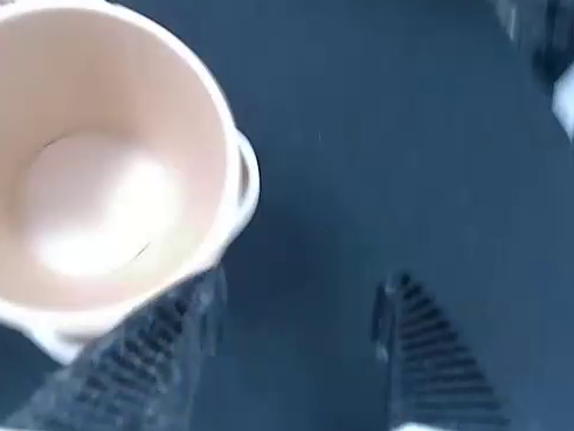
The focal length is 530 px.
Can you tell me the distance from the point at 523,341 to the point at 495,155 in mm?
135

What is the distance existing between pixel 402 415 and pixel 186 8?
268 mm

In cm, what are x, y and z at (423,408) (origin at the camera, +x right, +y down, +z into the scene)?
(2.2, 3.1, 8.7)

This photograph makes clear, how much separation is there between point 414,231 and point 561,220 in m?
0.127

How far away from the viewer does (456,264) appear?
1.198 ft

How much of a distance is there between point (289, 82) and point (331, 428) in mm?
215

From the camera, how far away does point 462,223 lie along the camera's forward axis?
366mm

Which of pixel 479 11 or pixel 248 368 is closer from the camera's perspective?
pixel 248 368

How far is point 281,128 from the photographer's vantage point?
0.319m

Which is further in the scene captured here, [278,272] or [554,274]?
[554,274]

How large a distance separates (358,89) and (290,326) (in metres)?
0.154

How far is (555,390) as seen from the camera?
39.6 cm

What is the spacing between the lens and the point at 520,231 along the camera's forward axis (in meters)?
0.384

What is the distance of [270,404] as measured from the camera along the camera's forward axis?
318 mm

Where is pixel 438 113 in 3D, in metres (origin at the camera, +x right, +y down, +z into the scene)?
(0.102, -0.069, 0.357)

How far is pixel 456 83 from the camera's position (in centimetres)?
36.1

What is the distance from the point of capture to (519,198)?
1.255 ft

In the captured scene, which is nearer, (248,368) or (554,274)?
(248,368)

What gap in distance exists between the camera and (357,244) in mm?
339

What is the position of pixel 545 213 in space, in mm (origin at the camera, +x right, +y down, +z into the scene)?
(189, -1, 391)

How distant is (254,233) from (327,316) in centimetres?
7.1
